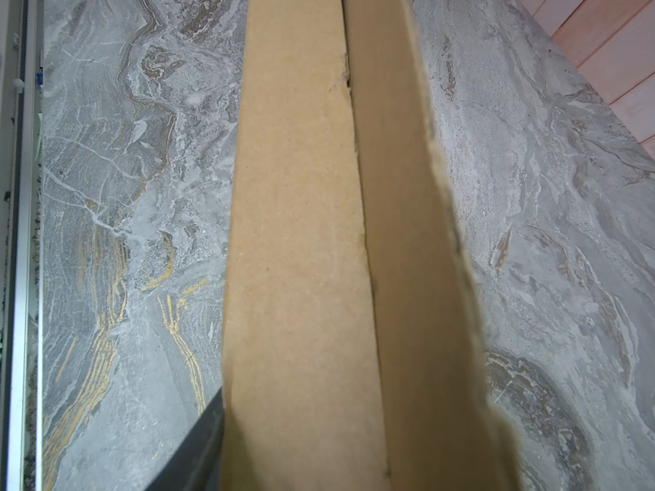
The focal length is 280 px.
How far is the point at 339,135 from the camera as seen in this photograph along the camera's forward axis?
96 mm

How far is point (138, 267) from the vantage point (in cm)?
22.6

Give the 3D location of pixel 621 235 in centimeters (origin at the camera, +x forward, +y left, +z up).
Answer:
(34.5, -32.6, 1.1)

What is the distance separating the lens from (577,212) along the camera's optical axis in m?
0.345

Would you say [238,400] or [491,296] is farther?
[491,296]

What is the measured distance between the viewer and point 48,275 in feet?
0.686

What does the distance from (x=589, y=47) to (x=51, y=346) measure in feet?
2.381

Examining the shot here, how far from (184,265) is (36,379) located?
0.140m

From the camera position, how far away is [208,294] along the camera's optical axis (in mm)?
231

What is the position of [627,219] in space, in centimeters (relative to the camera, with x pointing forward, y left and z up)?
(35.6, -34.4, 2.8)

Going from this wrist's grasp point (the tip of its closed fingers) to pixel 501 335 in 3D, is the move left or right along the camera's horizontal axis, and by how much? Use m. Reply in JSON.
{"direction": "right", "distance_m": 0.169}

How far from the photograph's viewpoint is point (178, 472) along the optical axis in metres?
0.050

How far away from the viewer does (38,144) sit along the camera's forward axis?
0.268m

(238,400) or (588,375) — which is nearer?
(238,400)

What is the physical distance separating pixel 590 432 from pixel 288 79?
35.0 cm

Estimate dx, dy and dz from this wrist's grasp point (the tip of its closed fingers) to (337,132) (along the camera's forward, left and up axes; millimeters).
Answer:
(1, -14, 85)

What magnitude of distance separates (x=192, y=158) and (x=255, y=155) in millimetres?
222

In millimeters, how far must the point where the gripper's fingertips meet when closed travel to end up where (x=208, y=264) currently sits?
177

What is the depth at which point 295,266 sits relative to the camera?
8.0 cm

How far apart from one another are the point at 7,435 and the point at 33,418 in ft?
0.055

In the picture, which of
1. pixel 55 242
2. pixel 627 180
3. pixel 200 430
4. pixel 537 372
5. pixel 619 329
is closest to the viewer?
pixel 200 430

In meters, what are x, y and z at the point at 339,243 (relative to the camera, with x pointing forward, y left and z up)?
(0.084, -0.003, 0.001)

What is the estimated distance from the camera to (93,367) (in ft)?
0.643

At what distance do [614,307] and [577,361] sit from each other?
0.077m

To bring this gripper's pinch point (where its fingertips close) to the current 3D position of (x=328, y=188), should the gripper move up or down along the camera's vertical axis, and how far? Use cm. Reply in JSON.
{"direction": "up", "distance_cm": 6.6}

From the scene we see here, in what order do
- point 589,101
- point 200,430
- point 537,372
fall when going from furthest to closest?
1. point 589,101
2. point 537,372
3. point 200,430

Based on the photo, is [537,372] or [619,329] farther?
[619,329]
